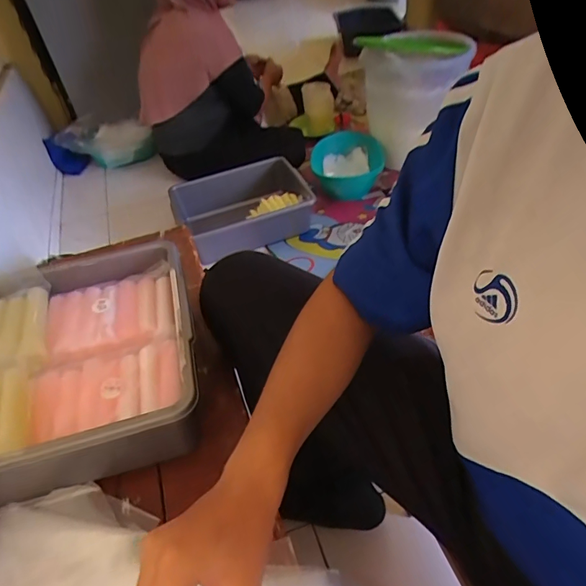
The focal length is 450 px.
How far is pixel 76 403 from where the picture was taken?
0.490 metres

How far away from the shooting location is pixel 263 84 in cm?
172.2

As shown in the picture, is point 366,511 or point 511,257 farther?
point 366,511

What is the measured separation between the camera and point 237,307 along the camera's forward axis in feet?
1.965

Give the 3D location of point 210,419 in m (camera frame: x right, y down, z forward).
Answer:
(-0.103, 0.158, 0.559)

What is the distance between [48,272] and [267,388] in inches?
16.49

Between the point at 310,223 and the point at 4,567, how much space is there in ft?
3.600

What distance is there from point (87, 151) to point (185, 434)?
1.975 m

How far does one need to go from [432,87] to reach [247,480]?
1.381 metres

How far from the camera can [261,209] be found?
1313mm

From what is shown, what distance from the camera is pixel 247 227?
1.239 meters

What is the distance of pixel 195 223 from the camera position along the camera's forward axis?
155.5 centimetres

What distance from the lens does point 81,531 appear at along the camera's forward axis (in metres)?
0.472

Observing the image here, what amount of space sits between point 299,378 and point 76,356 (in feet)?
1.064

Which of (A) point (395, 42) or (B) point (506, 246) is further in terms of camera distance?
(A) point (395, 42)

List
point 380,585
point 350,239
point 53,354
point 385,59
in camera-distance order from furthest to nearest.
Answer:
1. point 385,59
2. point 350,239
3. point 380,585
4. point 53,354

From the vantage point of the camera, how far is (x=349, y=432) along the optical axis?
0.555m

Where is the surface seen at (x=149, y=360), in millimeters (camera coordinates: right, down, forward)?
(-172, 82, 536)

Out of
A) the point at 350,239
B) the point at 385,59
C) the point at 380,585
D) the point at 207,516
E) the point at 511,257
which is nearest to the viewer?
the point at 511,257

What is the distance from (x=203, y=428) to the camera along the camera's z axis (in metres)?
0.548

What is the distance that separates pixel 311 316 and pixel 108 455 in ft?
0.962

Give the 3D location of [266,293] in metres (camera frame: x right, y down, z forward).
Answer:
(-0.036, 0.000, 0.609)
